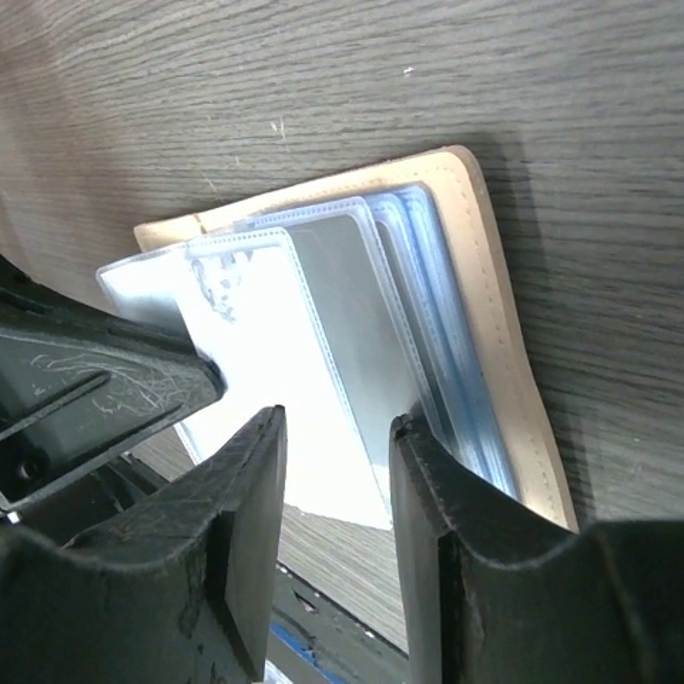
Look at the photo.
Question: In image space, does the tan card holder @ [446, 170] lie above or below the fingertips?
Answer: above

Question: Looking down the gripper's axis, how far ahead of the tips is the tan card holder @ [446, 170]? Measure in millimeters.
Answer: ~16 millimeters

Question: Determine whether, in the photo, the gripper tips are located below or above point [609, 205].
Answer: below

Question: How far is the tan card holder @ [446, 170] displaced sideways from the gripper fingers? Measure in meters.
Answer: 0.021 meters to the right

